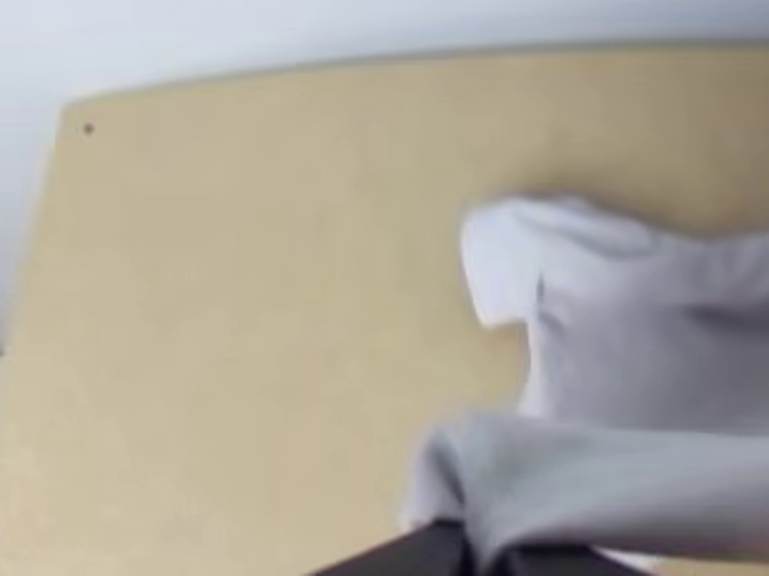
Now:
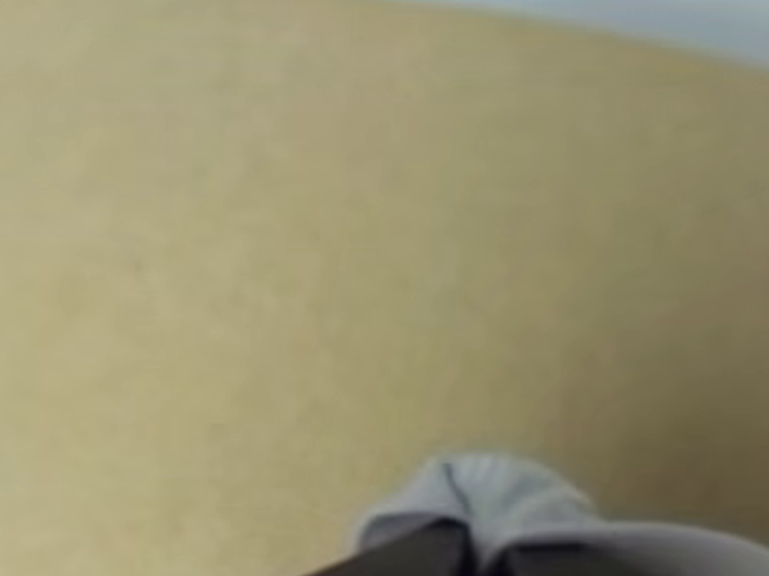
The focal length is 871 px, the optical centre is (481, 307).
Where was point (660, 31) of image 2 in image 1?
[731, 15]
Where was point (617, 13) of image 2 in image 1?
[689, 9]
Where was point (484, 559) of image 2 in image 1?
on the gripper
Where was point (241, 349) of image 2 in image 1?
[436, 408]
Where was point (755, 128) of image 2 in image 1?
out of view
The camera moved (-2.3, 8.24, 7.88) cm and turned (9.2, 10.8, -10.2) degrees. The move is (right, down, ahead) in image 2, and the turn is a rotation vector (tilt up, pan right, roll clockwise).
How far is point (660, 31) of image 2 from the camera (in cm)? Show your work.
Same point in image 1: (731, 15)
Lens distortion: too large to triangulate
Estimated depth ≈ 47.5 cm
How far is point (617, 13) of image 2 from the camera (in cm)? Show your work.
Same point in image 1: (689, 9)
Lens distortion: too large to triangulate
Estimated depth ≈ 46.5 cm
